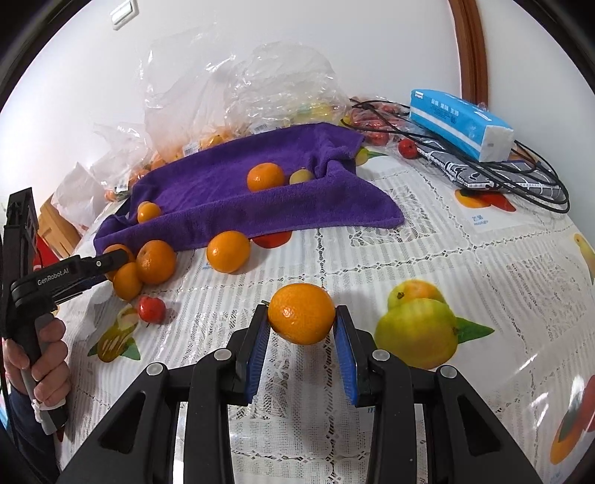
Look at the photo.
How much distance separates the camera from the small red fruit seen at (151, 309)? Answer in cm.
14.7 cm from the camera.
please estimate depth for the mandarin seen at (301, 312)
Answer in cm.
I'd estimate 10.3 cm.
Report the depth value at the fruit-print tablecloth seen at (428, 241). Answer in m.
I'd estimate 0.161 m.
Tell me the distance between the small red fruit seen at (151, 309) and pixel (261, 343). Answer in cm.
That's roughly 11.3 cm.
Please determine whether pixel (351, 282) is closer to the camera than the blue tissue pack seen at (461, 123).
Yes
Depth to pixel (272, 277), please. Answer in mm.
Looks like 170 mm.
